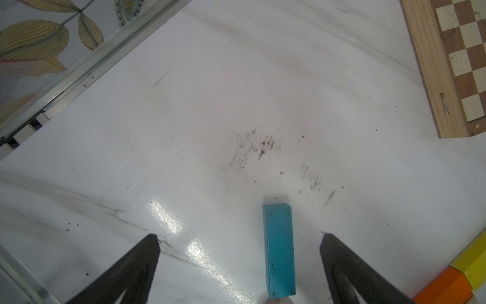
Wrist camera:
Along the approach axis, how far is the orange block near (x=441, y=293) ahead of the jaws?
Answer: ~4.5 cm
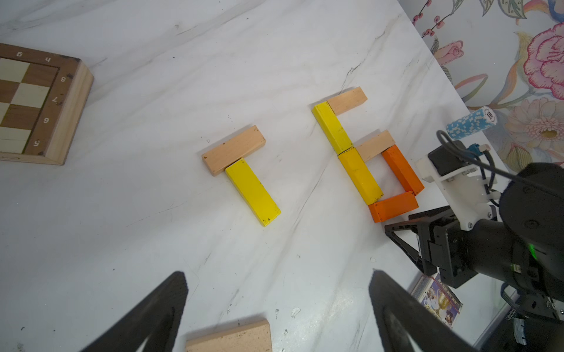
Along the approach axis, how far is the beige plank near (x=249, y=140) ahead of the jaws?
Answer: ~21.2 cm
